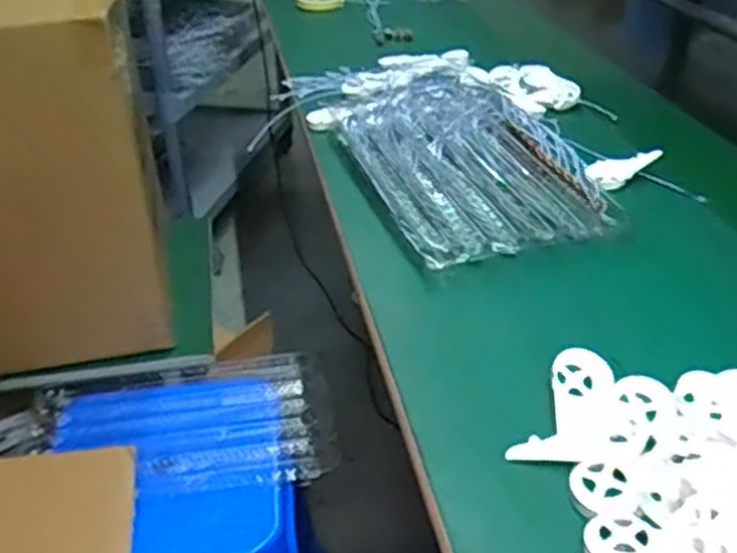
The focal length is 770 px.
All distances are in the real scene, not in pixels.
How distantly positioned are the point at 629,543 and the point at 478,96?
2.285ft

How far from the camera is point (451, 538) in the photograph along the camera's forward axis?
0.486 m

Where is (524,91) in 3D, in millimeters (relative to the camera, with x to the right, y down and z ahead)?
(219, -259, 1098)

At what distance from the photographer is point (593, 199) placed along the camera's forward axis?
81.8 centimetres

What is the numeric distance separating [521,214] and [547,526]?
1.267ft

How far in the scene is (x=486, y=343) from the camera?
647mm

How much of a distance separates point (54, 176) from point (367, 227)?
0.558 metres

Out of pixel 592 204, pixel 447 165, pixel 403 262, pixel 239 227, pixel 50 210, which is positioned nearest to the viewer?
pixel 403 262

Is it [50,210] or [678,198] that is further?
[50,210]

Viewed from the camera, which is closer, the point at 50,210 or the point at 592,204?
the point at 592,204

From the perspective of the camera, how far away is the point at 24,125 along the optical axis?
0.949 meters

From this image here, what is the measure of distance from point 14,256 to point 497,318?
988 mm

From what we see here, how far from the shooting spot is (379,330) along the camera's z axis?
2.141ft

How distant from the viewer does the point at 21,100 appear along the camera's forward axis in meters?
0.876

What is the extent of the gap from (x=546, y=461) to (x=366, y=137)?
531mm

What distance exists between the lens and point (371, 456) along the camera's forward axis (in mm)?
1463

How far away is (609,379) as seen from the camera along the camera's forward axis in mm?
589

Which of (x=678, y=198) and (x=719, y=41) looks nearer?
(x=678, y=198)

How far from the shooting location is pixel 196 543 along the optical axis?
0.843m

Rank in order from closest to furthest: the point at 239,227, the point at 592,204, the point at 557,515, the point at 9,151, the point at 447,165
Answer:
1. the point at 557,515
2. the point at 592,204
3. the point at 447,165
4. the point at 9,151
5. the point at 239,227

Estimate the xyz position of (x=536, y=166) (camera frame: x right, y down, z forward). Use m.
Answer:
(0.189, -0.124, 0.882)

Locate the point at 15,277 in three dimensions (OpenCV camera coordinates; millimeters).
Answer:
(-645, 1, 1392)

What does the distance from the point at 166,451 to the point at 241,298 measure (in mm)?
1164
